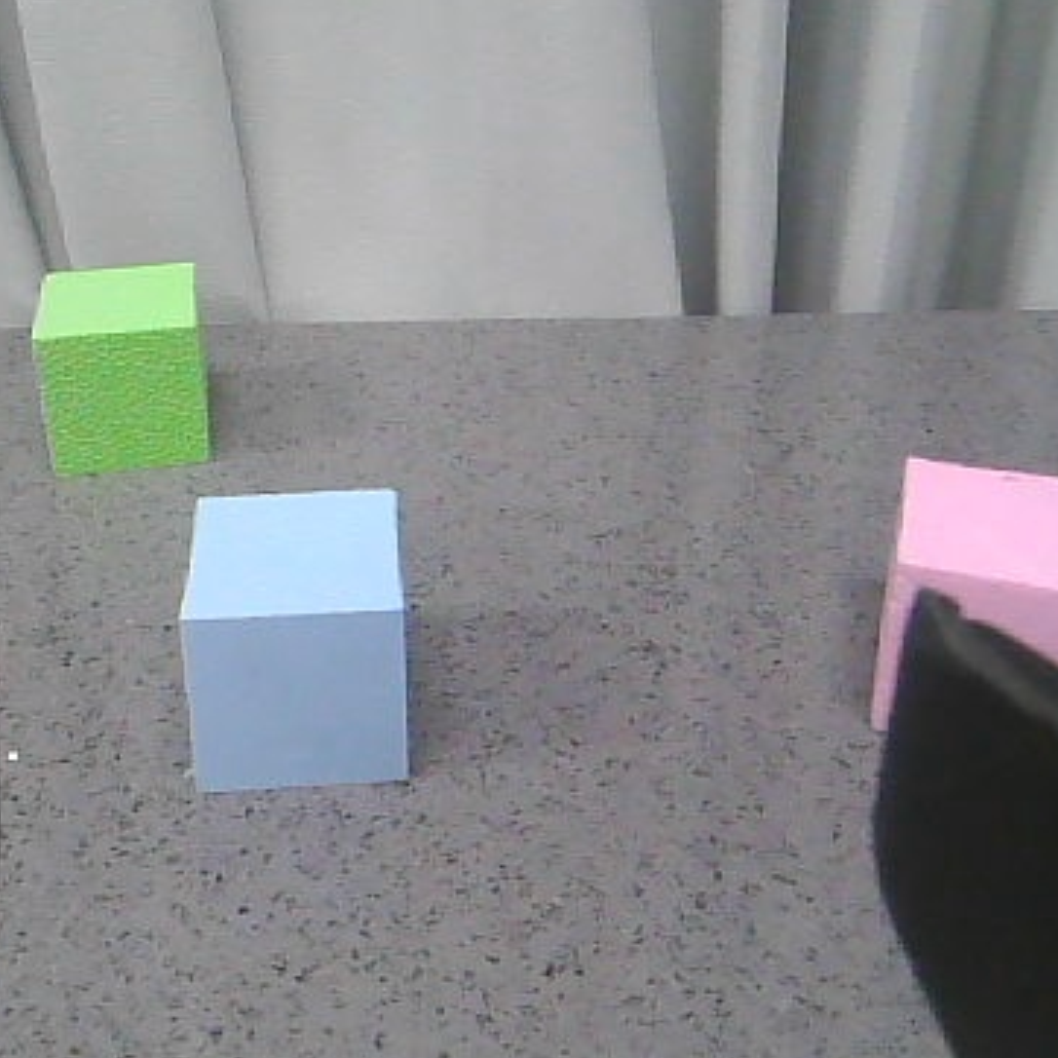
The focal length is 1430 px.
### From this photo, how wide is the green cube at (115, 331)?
Maybe 6.0 cm.

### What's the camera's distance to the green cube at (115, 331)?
It's about 53.3 cm away.

